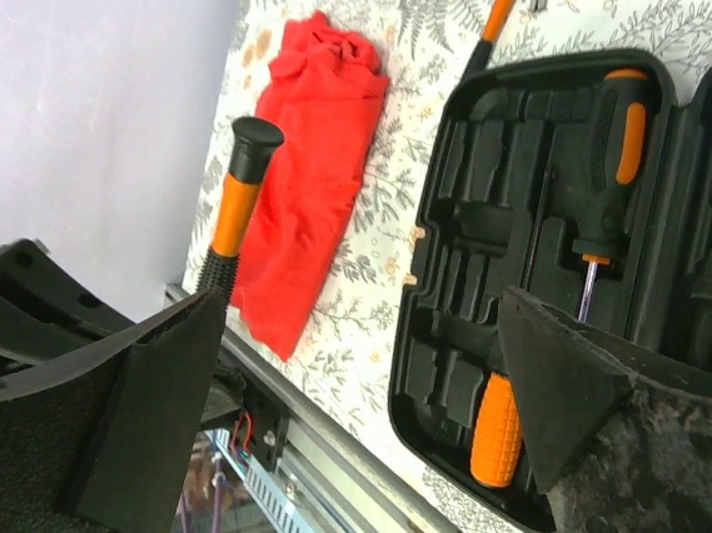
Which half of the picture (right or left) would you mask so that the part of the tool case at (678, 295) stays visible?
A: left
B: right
A
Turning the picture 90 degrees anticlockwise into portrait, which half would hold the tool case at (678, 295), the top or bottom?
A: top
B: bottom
A
